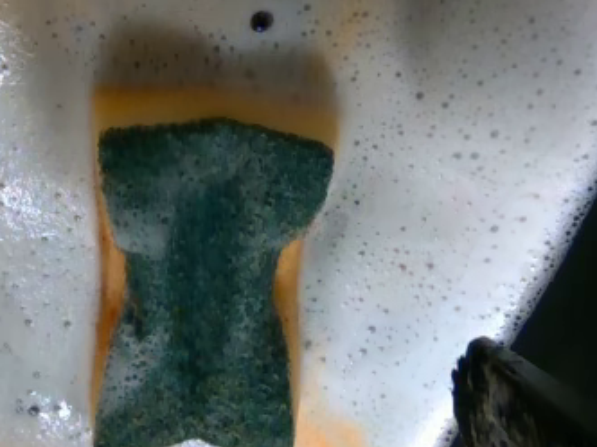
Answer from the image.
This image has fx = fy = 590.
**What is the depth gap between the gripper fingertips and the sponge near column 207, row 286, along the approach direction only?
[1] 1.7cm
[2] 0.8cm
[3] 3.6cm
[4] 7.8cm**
3

